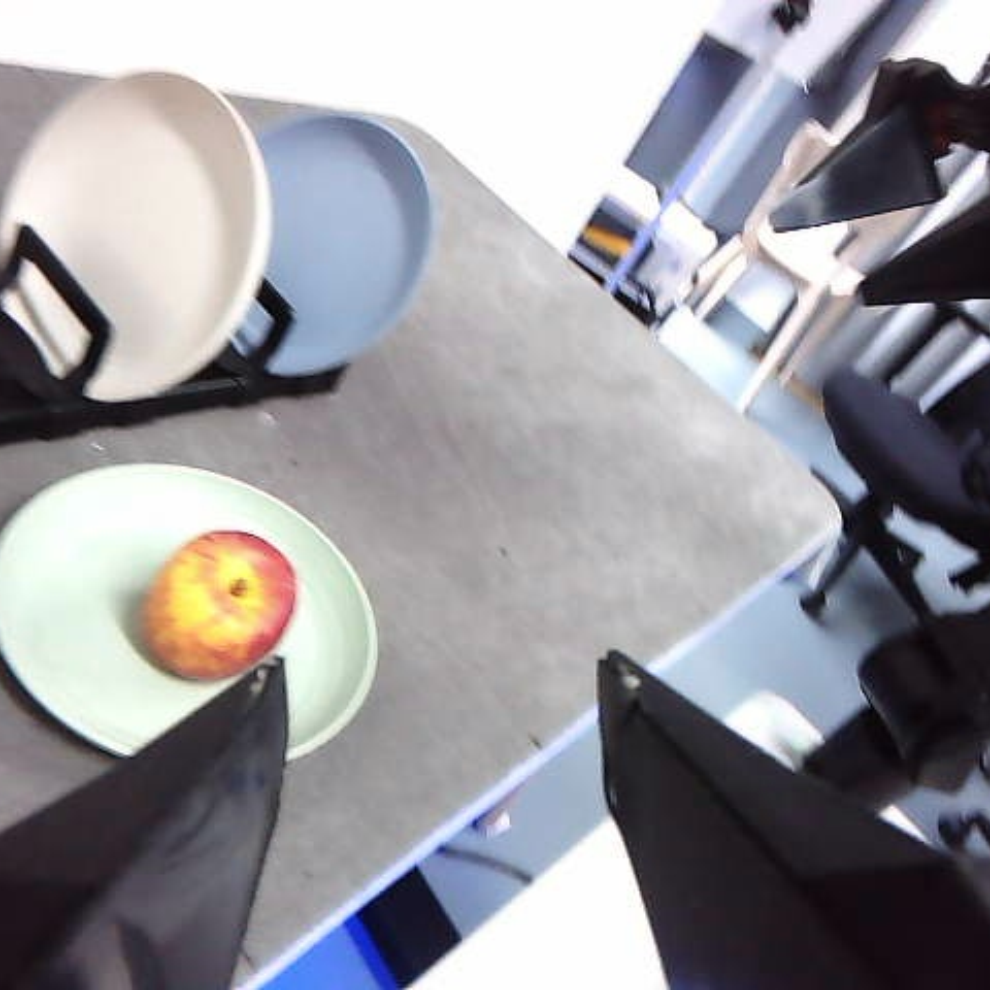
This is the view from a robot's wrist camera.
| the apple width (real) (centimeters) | 6 |
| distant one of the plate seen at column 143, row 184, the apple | plate |
